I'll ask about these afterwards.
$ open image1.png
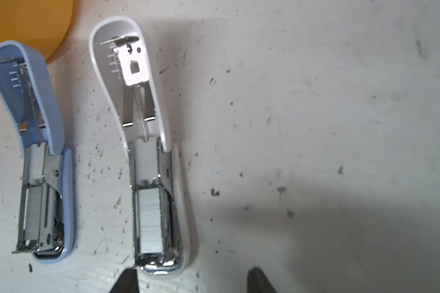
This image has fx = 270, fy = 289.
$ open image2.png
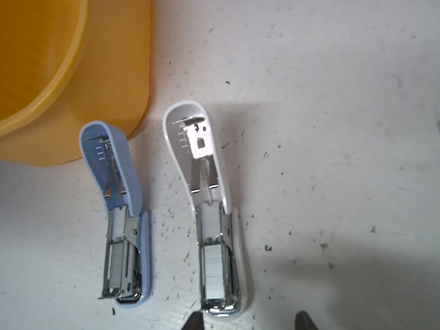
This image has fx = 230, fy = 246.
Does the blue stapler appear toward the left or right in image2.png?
left
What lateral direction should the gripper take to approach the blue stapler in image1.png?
left
